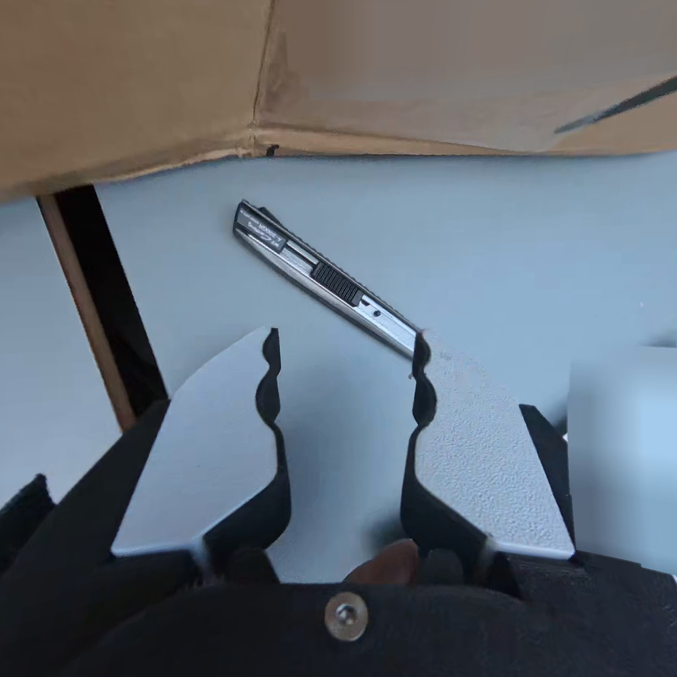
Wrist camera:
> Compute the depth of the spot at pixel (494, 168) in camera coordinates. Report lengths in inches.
Depth: 9.1 in.
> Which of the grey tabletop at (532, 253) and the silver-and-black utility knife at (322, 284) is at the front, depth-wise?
The nearer one is the silver-and-black utility knife.
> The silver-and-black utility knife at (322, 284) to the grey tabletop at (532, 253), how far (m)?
Approximately 0.144 m.
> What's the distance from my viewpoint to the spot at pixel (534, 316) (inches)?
Looks like 9.0 in.
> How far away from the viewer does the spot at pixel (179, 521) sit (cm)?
I'd say 6.3 cm.
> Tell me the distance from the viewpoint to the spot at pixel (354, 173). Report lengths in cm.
Estimated at 20.0 cm.
